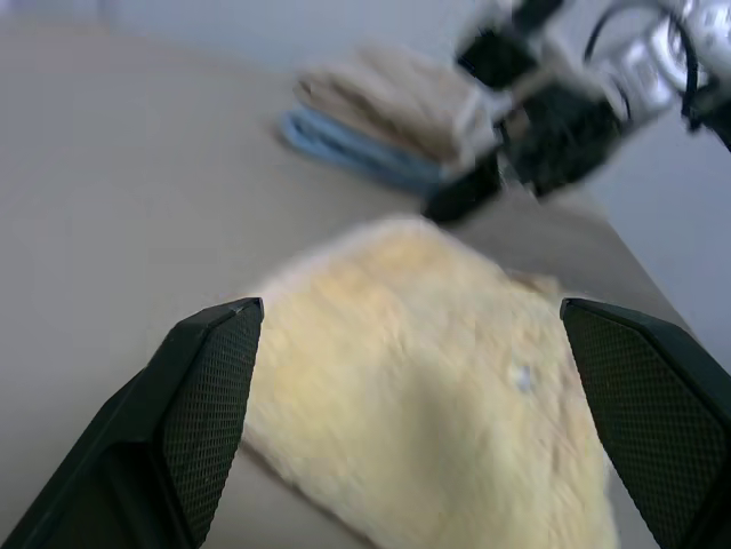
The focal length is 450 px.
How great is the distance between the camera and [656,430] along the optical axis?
7.0 centimetres

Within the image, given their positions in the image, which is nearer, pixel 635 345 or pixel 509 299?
pixel 635 345

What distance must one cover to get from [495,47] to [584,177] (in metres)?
0.094

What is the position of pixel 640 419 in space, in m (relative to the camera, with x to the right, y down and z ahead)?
(0.046, 0.024, 0.074)

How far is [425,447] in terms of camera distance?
0.474 feet

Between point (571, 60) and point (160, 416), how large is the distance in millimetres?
287

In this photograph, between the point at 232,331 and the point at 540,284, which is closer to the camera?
the point at 232,331

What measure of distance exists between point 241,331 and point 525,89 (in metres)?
0.247

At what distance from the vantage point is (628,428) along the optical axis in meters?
0.078

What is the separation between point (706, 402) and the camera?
61 mm

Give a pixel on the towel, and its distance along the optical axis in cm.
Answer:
[434, 378], 16.6 cm

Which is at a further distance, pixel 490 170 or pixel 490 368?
pixel 490 170

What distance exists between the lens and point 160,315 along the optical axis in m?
0.181

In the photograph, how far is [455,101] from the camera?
361mm

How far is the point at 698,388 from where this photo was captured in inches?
2.46

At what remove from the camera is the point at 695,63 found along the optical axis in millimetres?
278

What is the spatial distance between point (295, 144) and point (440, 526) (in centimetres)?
32.9

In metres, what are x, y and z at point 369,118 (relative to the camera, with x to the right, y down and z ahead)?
(0.003, -0.127, 0.365)
